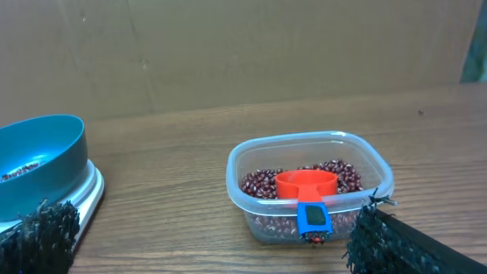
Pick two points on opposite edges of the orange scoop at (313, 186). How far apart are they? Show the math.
Physical size: about 5.8 cm
Edges: (277, 186), (336, 186)
Size in pixels = 336 - 277 = 59 px
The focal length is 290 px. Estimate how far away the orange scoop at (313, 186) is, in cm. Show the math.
Depth = focal length * physical size / size in pixels = 290 * 5.8 / 59 = 28.5 cm
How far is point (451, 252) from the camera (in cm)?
6.4
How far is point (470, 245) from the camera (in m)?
0.27
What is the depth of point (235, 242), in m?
0.31
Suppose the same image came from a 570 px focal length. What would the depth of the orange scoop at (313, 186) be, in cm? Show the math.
Depth = focal length * physical size / size in pixels = 570 * 5.8 / 59 = 56.0 cm
